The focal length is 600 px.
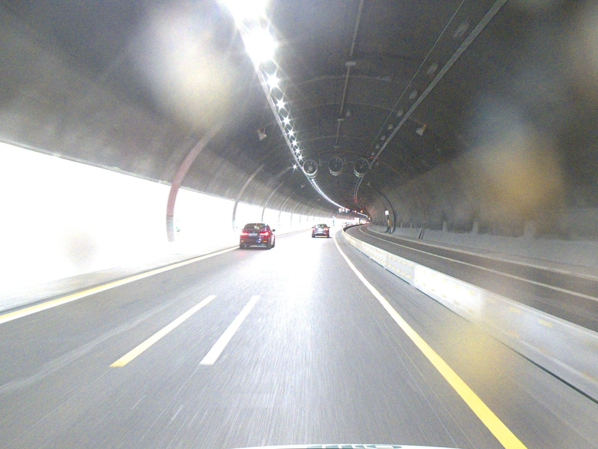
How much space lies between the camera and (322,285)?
15.1 meters

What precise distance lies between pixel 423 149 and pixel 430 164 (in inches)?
102

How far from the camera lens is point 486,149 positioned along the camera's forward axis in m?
30.2

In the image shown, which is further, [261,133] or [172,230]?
[261,133]

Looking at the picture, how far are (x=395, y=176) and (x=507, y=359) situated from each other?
55116 mm

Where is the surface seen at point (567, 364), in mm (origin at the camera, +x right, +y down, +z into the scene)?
(2648, 1316, 5869)

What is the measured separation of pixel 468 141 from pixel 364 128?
12.6 m

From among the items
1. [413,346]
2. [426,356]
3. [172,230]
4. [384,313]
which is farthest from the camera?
[172,230]

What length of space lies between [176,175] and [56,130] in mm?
12629

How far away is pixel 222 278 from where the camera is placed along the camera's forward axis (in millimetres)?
16664

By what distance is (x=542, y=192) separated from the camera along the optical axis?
2609 cm

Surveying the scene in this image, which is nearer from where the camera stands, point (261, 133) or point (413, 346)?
point (413, 346)

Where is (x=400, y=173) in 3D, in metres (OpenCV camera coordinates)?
(9.66, -4.57, 56.92)

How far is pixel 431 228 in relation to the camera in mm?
53994

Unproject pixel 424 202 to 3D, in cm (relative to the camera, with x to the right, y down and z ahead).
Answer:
(1179, -200, 5660)

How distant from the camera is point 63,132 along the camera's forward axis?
15285 mm

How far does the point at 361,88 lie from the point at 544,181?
1044 centimetres

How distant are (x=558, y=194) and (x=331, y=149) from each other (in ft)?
111

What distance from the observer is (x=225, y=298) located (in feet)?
40.6

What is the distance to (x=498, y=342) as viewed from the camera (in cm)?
778

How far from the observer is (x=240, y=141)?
3446 centimetres

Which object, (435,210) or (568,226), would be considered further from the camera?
(435,210)

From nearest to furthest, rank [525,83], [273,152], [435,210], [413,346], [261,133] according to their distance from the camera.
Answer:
1. [413,346]
2. [525,83]
3. [261,133]
4. [273,152]
5. [435,210]
